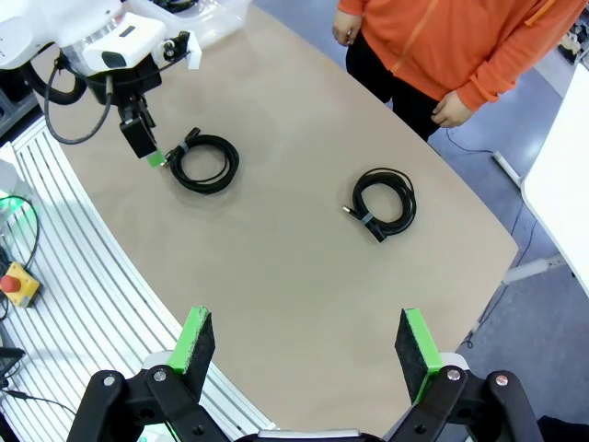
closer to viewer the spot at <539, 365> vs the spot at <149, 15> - The spot at <149, 15>.
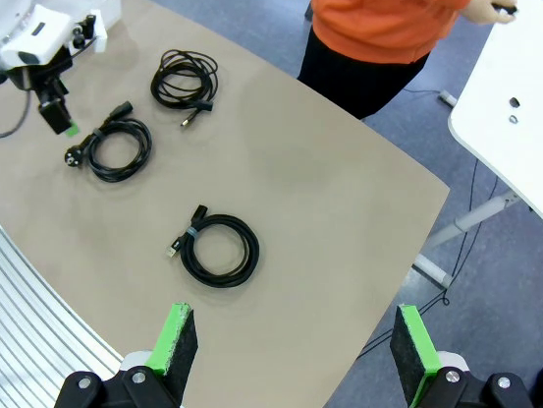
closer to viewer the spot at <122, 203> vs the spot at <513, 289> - The spot at <122, 203>.
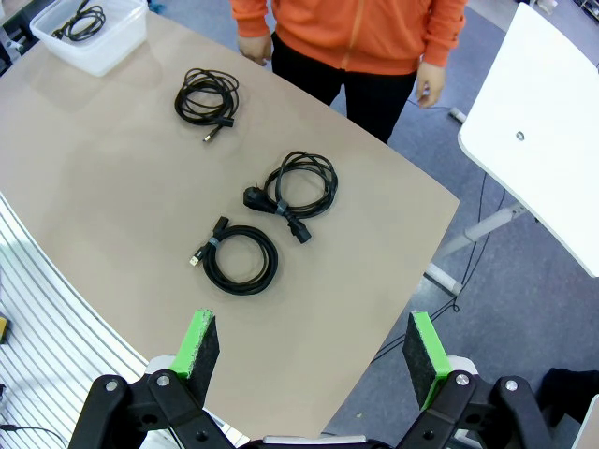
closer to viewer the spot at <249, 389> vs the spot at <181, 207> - The spot at <249, 389>.
